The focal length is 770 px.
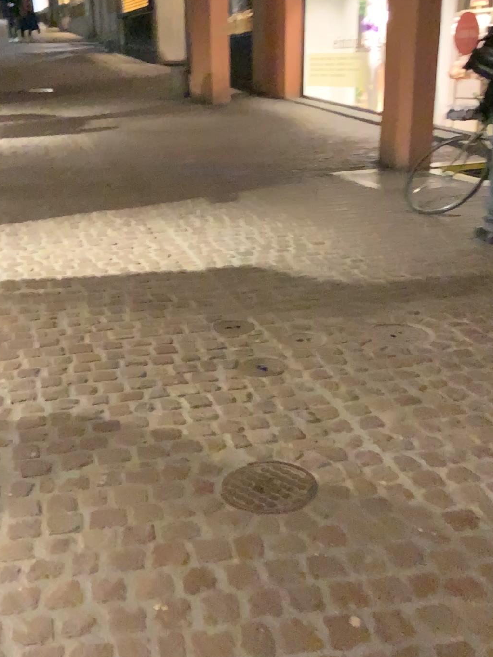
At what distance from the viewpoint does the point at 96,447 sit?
8.16ft

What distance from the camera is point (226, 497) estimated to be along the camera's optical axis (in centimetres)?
224

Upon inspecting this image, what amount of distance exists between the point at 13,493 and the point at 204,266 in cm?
237

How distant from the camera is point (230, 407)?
2.77 metres

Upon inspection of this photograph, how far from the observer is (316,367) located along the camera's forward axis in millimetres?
3116

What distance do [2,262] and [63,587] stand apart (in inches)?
113

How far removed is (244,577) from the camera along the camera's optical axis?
75.3 inches

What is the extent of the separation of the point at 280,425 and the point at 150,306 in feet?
4.43

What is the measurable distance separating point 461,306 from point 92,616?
2.62 meters

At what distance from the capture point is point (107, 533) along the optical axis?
2.07m

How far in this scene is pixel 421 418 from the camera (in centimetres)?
270

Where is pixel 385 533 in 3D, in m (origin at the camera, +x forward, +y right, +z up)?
(2.08, 0.38, -0.57)

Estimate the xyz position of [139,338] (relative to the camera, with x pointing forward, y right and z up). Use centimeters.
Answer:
(339, -47, -5)

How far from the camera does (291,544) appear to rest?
2.04m

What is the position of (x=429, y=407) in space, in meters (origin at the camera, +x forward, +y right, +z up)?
(2.78, 0.67, -0.29)

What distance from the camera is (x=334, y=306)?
3823mm
